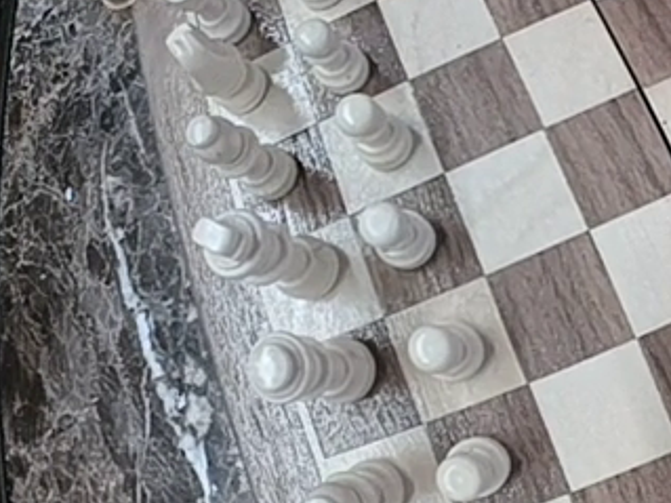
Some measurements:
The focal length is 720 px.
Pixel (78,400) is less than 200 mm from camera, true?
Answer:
nope
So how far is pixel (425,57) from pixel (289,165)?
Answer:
50 mm
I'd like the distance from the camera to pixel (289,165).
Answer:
208 mm
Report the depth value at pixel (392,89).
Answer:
205 mm
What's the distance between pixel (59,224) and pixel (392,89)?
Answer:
149 mm
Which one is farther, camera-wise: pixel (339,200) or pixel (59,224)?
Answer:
pixel (59,224)
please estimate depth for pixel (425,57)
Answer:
203 mm
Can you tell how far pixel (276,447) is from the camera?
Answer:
200 mm
